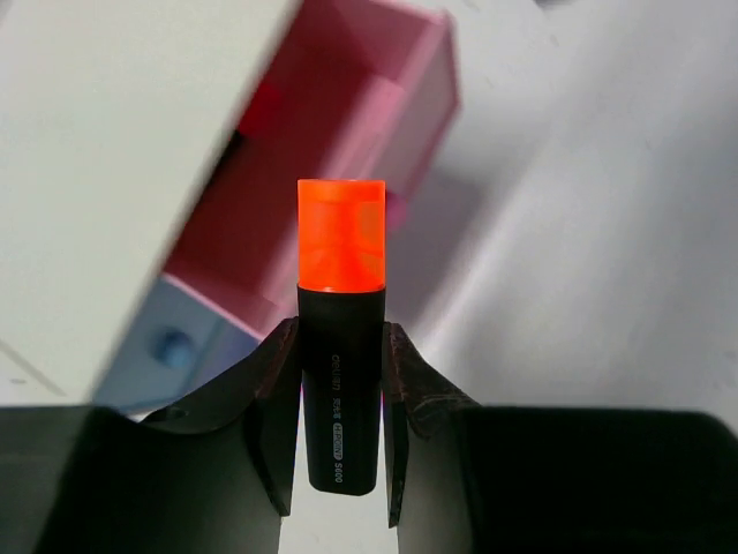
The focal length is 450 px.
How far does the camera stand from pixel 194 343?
236 millimetres

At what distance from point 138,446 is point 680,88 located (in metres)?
0.366

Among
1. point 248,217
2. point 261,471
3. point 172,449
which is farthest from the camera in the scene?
point 248,217

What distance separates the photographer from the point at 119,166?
20.6cm

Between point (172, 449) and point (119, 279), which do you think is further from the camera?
point (119, 279)

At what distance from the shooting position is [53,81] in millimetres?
223

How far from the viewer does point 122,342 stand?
0.646 ft

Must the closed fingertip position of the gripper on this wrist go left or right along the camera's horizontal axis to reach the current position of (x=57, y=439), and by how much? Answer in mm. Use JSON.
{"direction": "left", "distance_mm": 18}

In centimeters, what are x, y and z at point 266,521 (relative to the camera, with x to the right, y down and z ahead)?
(-1.8, 4.7, 8.9)

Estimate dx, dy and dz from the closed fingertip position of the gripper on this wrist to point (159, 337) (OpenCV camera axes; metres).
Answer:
(-0.093, 0.011, 0.072)

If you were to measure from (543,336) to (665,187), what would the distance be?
12.2 centimetres

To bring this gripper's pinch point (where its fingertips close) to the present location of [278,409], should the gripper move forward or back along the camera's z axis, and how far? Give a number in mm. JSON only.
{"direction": "back", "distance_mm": 51}

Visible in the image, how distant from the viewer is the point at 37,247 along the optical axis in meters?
0.213

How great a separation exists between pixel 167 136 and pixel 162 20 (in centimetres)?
5.9

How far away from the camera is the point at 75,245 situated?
0.679 feet

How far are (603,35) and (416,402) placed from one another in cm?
33.5

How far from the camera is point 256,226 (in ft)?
0.862

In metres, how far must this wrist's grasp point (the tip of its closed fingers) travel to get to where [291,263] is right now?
0.116

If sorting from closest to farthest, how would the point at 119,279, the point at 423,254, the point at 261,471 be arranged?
the point at 261,471, the point at 119,279, the point at 423,254

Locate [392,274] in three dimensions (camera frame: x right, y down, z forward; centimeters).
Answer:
(2.3, -0.5, 32.9)

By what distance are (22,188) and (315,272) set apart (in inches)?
7.14

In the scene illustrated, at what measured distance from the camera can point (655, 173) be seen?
28.9 centimetres

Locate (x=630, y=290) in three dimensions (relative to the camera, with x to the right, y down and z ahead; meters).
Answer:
(0.171, 0.006, 0.285)

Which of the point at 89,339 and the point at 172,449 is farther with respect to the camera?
the point at 89,339

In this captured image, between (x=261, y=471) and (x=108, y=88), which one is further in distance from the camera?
(x=108, y=88)

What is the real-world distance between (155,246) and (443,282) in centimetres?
19.2

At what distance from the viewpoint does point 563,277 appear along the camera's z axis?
297mm
